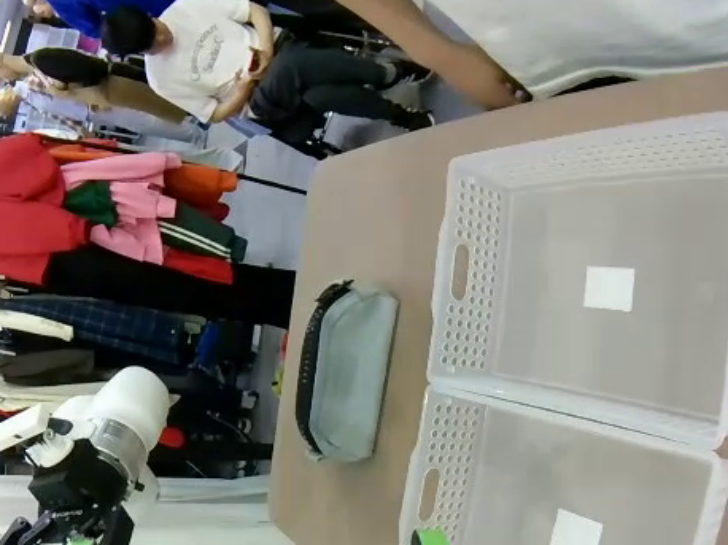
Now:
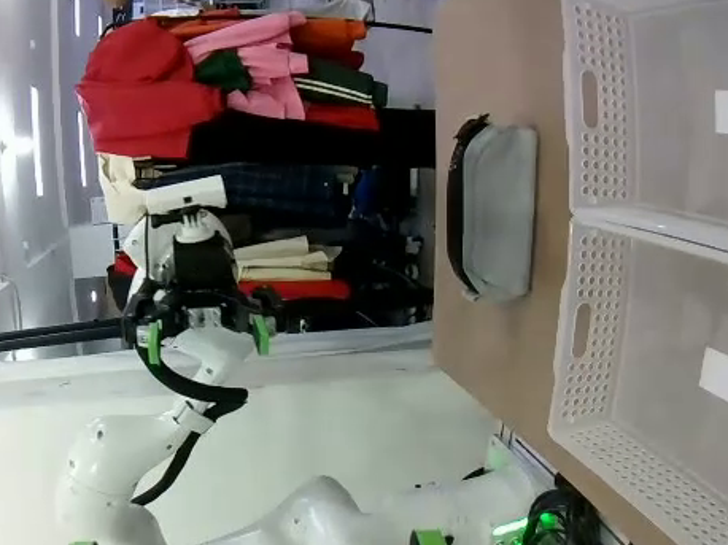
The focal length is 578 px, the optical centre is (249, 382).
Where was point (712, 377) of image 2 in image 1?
[564, 537]
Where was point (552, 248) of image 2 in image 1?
[401, 414]
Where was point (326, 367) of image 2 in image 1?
[152, 514]
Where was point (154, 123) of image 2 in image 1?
[16, 243]
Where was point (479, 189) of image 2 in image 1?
[334, 352]
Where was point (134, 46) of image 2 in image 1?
[12, 160]
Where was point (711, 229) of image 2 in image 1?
[571, 399]
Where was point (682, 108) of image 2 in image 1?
[551, 283]
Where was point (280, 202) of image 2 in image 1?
[125, 343]
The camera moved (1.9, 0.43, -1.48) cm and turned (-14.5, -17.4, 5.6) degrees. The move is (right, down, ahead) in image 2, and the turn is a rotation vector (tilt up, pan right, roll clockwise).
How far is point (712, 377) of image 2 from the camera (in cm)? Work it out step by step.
Match in image 1: (564, 537)
Lens distortion: too large to triangulate
Depth ≈ 36.3 cm
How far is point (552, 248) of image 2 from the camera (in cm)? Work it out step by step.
Match in image 1: (401, 414)
Lens distortion: too large to triangulate
Depth ≈ 57.9 cm
